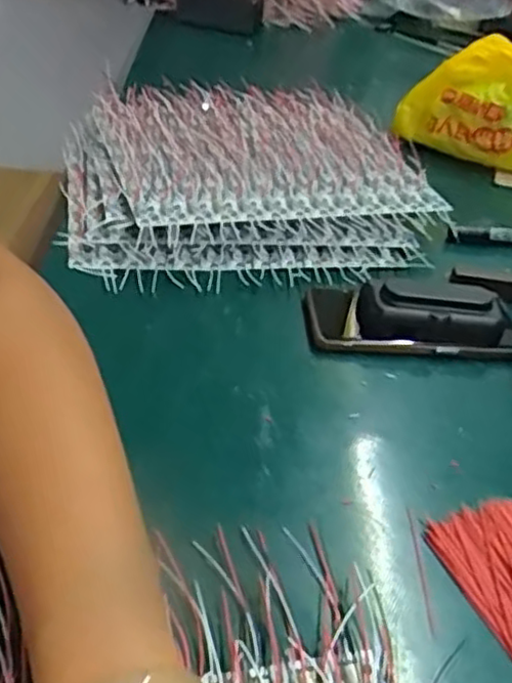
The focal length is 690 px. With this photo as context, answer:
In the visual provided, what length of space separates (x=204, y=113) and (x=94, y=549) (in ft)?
1.892

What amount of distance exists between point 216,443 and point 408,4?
99.3 centimetres

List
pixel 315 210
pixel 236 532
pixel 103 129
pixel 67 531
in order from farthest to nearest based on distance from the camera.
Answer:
pixel 103 129
pixel 315 210
pixel 236 532
pixel 67 531

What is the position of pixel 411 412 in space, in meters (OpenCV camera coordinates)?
(0.107, 0.049, 0.476)

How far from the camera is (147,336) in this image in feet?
1.678

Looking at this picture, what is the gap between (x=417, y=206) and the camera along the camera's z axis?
644 millimetres

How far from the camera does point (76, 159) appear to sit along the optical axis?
28.28 inches

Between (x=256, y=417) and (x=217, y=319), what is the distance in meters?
0.103

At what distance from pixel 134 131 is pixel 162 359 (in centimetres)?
28.2

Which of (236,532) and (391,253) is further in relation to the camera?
(391,253)

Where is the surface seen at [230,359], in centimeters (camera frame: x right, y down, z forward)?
(-1.8, 1.4, 49.6)

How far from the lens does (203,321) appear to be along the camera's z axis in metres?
0.526

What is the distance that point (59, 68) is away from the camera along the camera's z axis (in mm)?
1386

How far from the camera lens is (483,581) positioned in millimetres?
360

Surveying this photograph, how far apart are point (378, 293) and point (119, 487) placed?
0.308 m

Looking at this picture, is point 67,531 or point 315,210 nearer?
point 67,531

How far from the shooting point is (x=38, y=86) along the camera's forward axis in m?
1.434

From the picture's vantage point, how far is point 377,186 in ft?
2.154

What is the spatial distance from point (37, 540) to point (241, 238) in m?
0.380

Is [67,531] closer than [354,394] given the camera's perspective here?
Yes

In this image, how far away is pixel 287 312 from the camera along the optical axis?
55.5 centimetres

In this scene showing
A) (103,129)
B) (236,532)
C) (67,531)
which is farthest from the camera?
(103,129)

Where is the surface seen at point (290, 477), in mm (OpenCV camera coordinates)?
(21, 83, 414)
